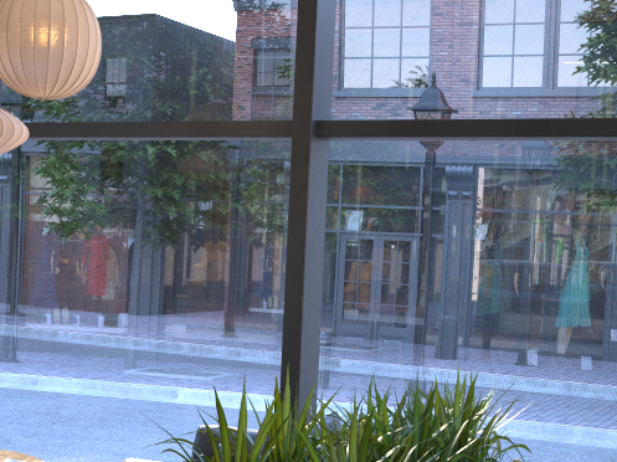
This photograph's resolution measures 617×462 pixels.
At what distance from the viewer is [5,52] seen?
4500 millimetres

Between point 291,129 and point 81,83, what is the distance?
1.06 meters

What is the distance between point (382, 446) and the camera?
11.7ft

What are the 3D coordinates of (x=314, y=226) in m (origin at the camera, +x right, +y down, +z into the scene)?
(0.03, -0.02, 5.21)

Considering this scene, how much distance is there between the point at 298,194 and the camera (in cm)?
516

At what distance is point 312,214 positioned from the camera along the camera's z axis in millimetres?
5179

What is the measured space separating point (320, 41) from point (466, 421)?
211 centimetres

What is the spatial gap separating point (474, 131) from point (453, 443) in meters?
1.59

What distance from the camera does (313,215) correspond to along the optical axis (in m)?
5.19

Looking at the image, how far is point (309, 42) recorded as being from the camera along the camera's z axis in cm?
515

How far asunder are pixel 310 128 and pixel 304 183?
253 mm

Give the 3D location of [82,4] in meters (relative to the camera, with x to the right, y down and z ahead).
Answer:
(-0.93, -0.93, 4.60)

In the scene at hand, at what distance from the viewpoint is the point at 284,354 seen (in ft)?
16.9

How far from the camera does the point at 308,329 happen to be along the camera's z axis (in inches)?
204

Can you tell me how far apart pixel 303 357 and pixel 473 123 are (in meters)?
1.33

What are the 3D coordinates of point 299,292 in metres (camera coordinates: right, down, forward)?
(-0.04, 0.29, 5.14)

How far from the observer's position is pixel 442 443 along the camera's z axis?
405 centimetres
